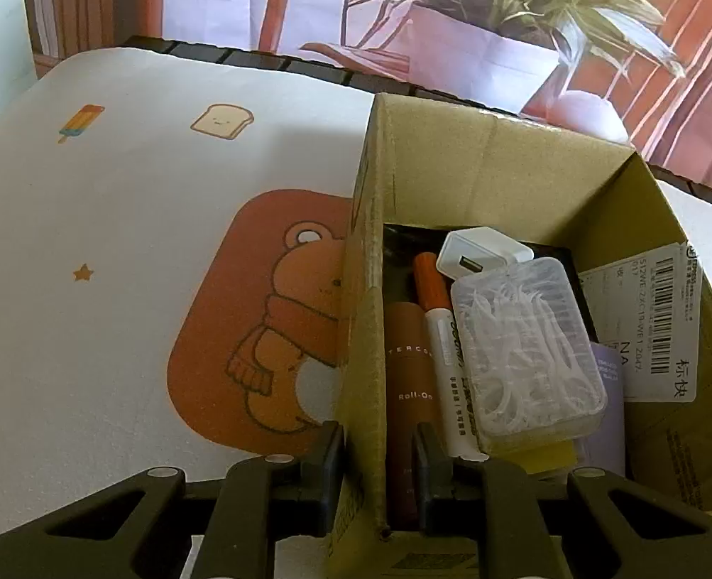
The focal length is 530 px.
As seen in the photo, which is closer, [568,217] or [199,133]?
[568,217]

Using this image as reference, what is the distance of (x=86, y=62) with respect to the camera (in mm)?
432

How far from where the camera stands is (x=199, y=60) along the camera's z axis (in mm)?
461

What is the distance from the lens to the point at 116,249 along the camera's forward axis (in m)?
0.29

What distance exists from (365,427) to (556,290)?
13.8 centimetres

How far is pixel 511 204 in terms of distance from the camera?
292 millimetres

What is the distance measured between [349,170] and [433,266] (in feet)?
0.42

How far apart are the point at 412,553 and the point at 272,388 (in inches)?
5.68

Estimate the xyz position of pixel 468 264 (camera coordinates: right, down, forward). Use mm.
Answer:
(56, -13, 261)

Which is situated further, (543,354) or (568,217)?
(568,217)

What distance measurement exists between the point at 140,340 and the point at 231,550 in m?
0.21

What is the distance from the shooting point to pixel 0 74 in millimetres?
817

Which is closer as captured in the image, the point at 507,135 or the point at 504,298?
the point at 504,298

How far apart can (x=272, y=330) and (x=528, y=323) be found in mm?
128

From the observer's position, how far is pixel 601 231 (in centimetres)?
28.3

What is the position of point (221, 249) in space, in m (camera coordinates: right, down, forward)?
(-0.079, -0.024, 0.303)

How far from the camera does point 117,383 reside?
0.24m

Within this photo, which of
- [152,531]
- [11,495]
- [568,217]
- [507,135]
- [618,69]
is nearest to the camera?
[152,531]

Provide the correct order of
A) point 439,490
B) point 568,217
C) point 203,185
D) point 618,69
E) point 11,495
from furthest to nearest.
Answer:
point 618,69
point 203,185
point 568,217
point 11,495
point 439,490

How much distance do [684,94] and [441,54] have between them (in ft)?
0.80

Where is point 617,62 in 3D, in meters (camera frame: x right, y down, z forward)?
(0.240, -0.214, 0.418)

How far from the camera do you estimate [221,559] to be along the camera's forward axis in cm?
6.3

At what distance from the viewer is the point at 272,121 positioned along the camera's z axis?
395mm
